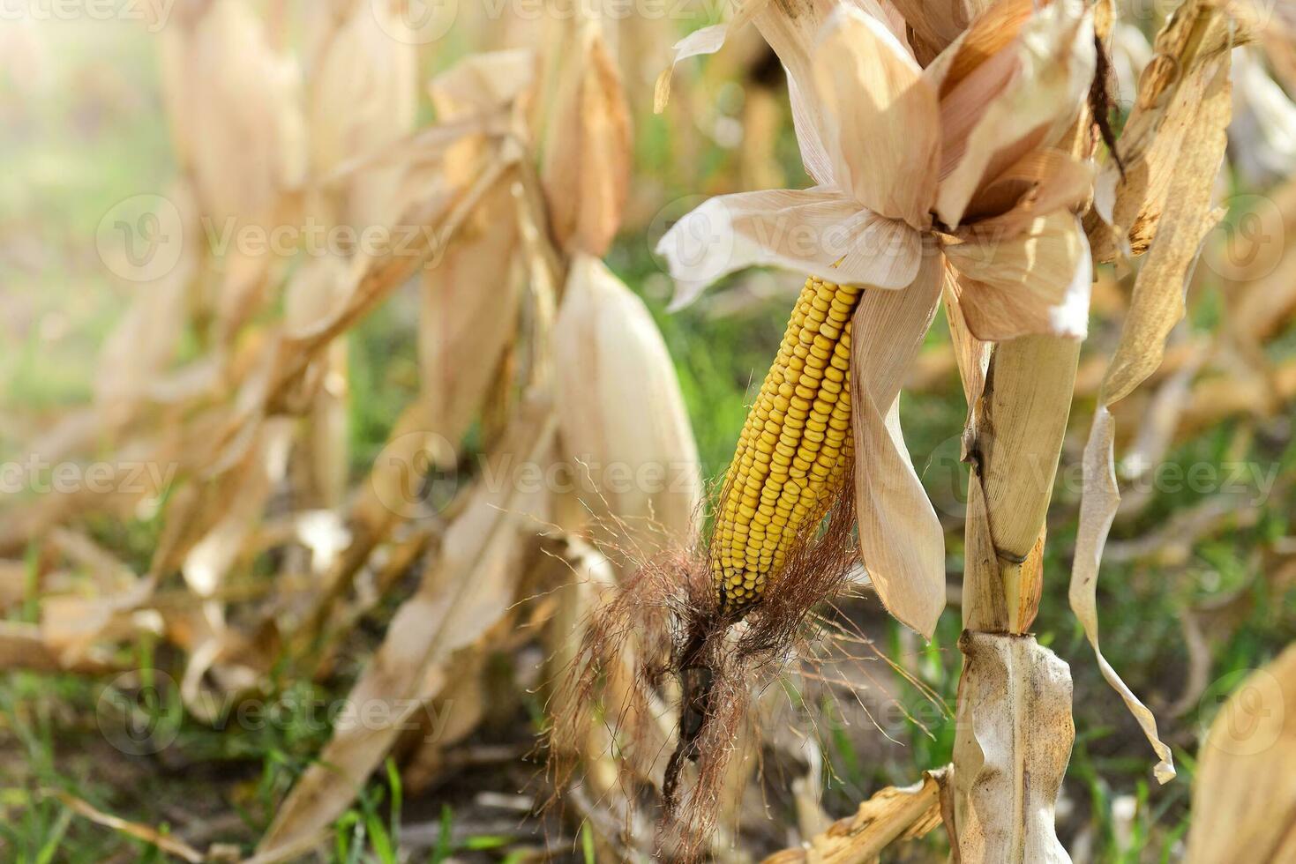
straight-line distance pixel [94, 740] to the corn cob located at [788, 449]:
59.4 cm
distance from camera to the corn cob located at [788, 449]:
72.8 cm
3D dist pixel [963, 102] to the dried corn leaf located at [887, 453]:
15.5 cm
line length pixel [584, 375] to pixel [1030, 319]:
31.1 cm
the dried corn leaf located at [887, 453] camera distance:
71.3 cm
